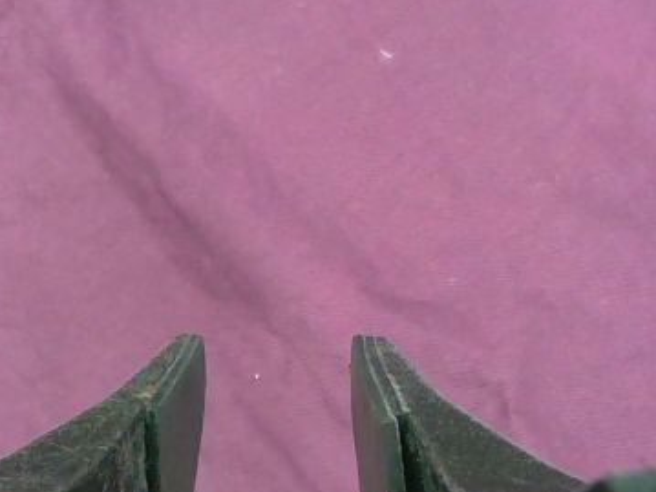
the spot at <185, 419> distance from lens = 11.9 cm.
the spot at <242, 77> distance from lens = 27.0 cm.
the spot at <541, 438> distance from lens = 28.0 cm.
the spot at <227, 377> distance from lens = 27.1 cm.
the spot at <446, 288> distance from lens = 27.7 cm.
